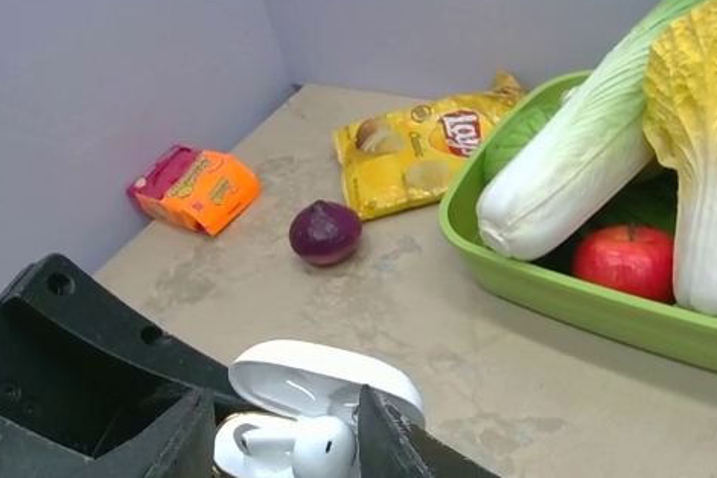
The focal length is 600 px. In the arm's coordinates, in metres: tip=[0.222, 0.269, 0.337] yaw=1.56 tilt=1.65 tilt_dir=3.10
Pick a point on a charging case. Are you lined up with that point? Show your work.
Charging case: pixel (296, 379)
Going straight down, the gripper lands at: (294, 421)
Error right in the image ≈ 0.003 m
Error up in the image ≈ 0.007 m
Image right, in the arm's axes = (cos(yaw), sin(yaw)) = (cos(1.56), sin(1.56)) = (0.011, 1.000)
Image up, in the arm's axes = (-sin(yaw), cos(yaw)) = (-1.000, 0.011)
Move = error right * image right + error up * image up = 0.003 * (0.011, 1.000) + 0.007 * (-1.000, 0.011) = (-0.007, 0.003) m
Goal = tip + move = (0.222, 0.269) + (-0.007, 0.003) = (0.215, 0.272) m
Distance to move = sqrt((-0.007)^2 + 0.003^2) = 0.008 m
Lined up (within 0.02 m)? 0.008 < 0.02, so yes
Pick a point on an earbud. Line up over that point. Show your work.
Earbud: pixel (323, 445)
Going straight down, the gripper lands at: (294, 421)
Error right in the image ≈ 0.007 m
Error up in the image ≈ -0.008 m
Image right, in the arm's axes = (cos(yaw), sin(yaw)) = (cos(1.56), sin(1.56)) = (0.011, 1.000)
Image up, in the arm's axes = (-sin(yaw), cos(yaw)) = (-1.000, 0.011)
Move = error right * image right + error up * image up = 0.007 * (0.011, 1.000) + (-0.008) * (-1.000, 0.011) = (0.008, 0.007) m
Goal = tip + move = (0.222, 0.269) + (0.008, 0.007) = (0.230, 0.276) m
Distance to move = sqrt(0.008^2 + 0.007^2) = 0.011 m
Already lined up (within 0.02 m)? 0.011 < 0.02, so yes
